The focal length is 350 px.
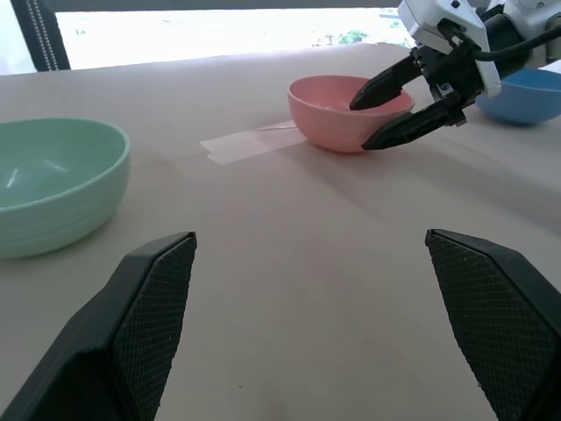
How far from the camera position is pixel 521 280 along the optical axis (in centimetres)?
6.7

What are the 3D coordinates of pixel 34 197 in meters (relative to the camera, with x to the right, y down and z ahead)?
(-0.187, -0.011, 0.261)

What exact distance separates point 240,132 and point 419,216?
0.719 feet

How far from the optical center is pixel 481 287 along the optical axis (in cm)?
7.6

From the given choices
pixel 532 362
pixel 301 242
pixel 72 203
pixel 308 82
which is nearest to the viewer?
pixel 532 362

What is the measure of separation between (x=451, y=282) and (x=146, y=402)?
77 millimetres

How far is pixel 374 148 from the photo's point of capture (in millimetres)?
326

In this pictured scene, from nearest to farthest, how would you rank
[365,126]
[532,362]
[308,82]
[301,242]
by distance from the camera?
[532,362] < [301,242] < [365,126] < [308,82]

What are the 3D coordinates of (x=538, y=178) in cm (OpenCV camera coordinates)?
(25.6, -3.4, 33.9)

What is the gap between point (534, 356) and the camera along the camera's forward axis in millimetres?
61

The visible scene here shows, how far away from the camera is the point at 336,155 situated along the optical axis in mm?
358

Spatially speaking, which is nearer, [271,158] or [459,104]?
[459,104]

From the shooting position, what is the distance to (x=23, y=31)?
0.68 m

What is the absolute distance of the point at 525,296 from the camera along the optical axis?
0.06 m

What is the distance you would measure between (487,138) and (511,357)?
0.42 metres

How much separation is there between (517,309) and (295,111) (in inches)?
12.11

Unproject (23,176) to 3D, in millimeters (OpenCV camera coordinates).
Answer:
(-197, -27, 262)

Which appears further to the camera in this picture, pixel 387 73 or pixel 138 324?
pixel 387 73

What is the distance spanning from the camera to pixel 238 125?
1.350 ft

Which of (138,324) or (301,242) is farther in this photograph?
(301,242)

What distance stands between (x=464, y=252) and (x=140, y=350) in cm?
7.5

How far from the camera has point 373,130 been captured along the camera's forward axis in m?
0.32

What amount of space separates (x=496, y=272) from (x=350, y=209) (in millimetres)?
211
